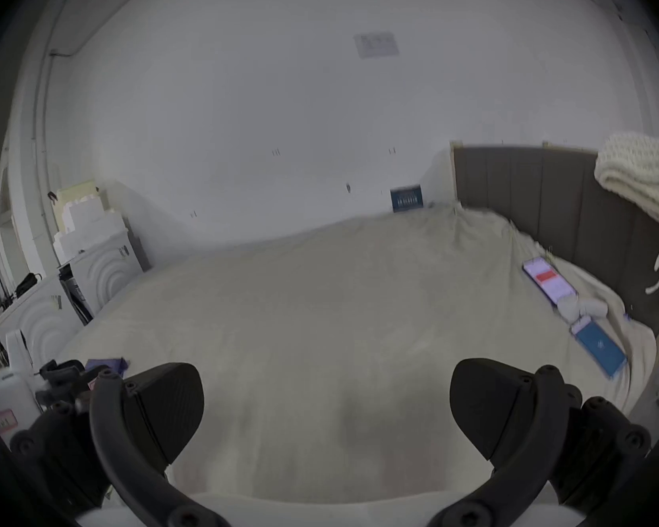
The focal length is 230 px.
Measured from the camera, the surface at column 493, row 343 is 13 inches away.
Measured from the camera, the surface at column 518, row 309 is 14 inches away.
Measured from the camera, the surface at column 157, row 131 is 40 inches away.
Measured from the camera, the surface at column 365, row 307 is 20 inches away.
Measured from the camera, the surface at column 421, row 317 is 17 inches away.
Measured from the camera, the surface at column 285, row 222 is 50 inches away.
